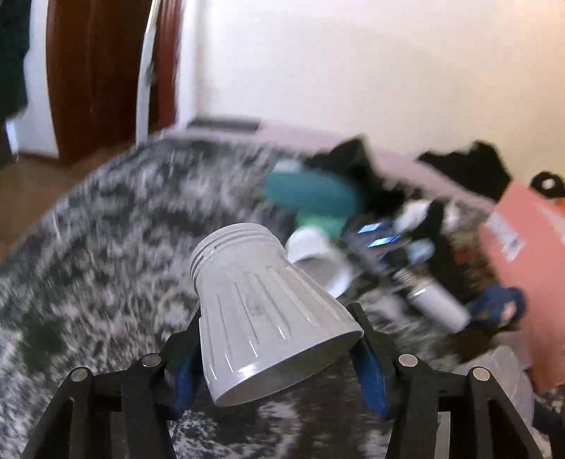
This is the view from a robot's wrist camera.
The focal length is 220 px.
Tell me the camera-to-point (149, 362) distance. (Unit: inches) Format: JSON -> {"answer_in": 2.4}
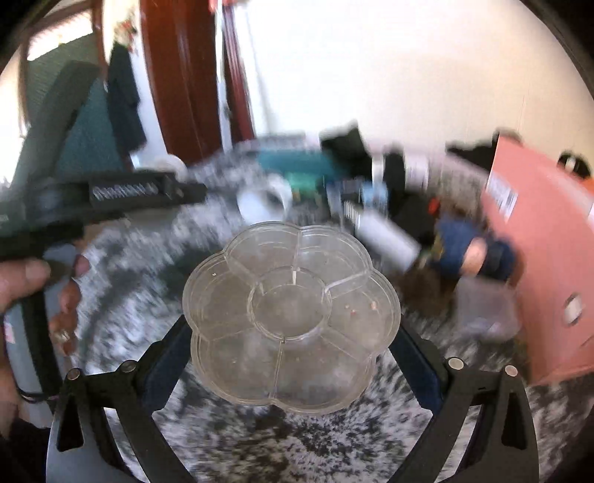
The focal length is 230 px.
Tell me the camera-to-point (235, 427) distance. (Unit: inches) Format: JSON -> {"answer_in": 4.8}
